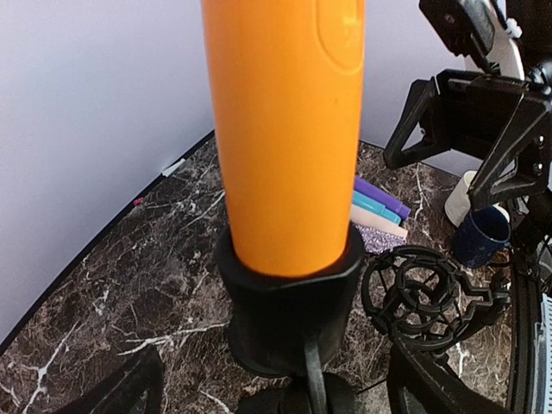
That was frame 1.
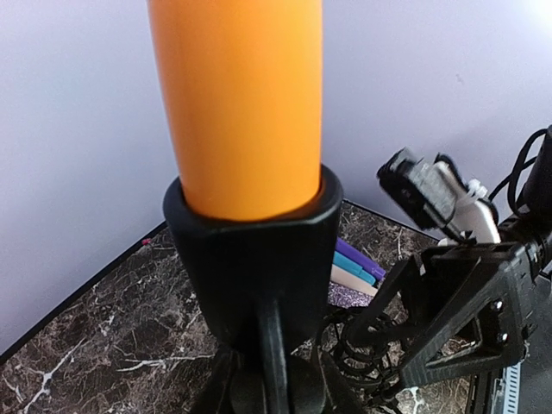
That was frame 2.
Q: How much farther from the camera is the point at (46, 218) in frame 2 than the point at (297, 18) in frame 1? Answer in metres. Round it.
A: 0.35 m
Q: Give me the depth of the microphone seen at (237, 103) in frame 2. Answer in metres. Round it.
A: 0.05 m
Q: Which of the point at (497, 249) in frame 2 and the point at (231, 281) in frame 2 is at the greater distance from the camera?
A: The point at (497, 249) in frame 2
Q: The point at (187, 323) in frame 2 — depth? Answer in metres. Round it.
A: 0.46 m
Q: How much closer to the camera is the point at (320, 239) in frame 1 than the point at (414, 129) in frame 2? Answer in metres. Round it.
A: 0.59 m
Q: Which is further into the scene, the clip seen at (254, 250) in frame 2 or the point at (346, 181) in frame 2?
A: The point at (346, 181) in frame 2
